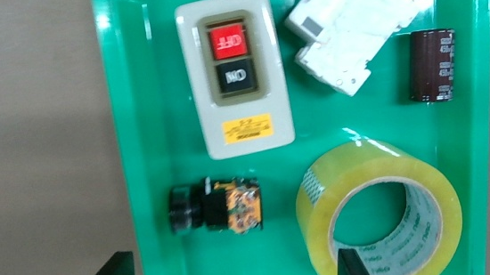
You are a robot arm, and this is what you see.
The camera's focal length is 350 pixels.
what sideways direction should the white breaker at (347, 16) move in to be centred in the image horizontally?
Answer:
left
The white breaker stays put; if you carried the dark capacitor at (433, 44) there, would you move it right or left across the image?
Answer:
left
If the gripper has to reach the white breaker, which way should it move vertically in the image, up or down?
Answer:
up
Tell me which way the tape should move sideways to be centred in the frame.
Answer:
left
Vertical direction only, in the image: which way is the tape from the dark capacitor, up or down?
Answer:
down
